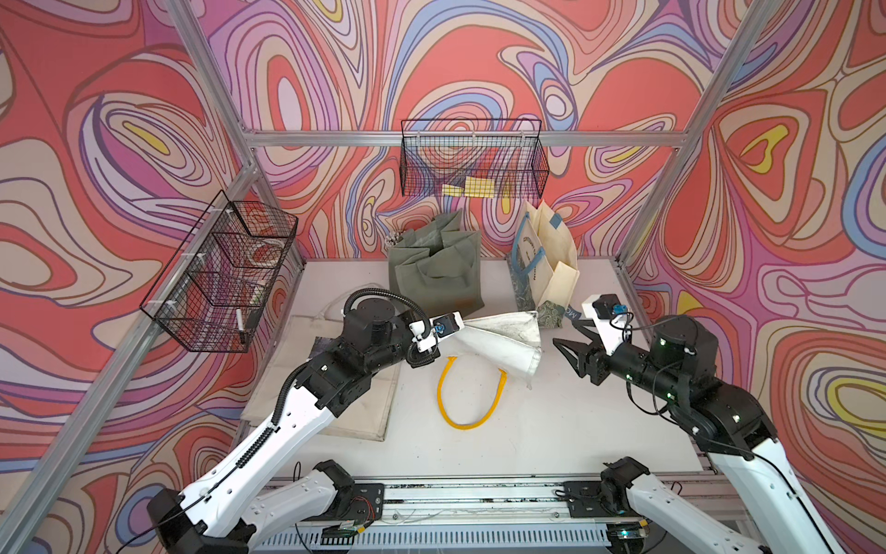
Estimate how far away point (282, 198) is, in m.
1.07
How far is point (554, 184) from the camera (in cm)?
104.2
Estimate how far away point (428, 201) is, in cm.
109.0
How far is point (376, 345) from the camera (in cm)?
51.1
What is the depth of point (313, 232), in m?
1.17
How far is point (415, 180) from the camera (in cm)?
104.3
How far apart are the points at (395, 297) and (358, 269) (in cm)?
84.1
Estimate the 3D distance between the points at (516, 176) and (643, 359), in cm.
70.1
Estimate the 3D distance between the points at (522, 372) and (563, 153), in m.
0.66
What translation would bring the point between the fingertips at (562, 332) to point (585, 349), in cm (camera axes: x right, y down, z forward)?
0.7, 1.7, -8.7
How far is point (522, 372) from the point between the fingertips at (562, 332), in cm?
11.6
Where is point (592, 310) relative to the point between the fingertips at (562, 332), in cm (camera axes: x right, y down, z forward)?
0.9, -4.6, -10.8
